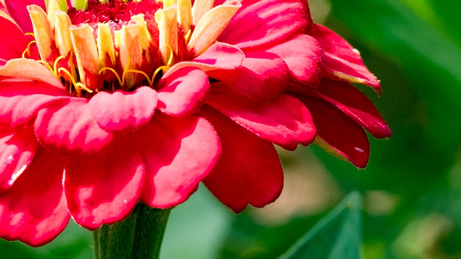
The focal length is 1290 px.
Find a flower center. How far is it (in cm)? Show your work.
Position in the image: (124, 26)
Edges: (27, 50), (240, 5)
Size in pixels = sqrt((240 - 27)^2 + (50 - 5)^2) = 218 px
Actual size ≈ 3.0 cm
Distance from the camera = focal length * actual size / size in pixels = 1290 * 3.0 / 218 = 17.8 cm
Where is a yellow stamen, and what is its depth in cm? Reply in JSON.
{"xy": [85, 53], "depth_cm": 17.4}
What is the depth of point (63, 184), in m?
0.16
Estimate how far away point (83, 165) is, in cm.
15.9
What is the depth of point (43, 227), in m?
0.16
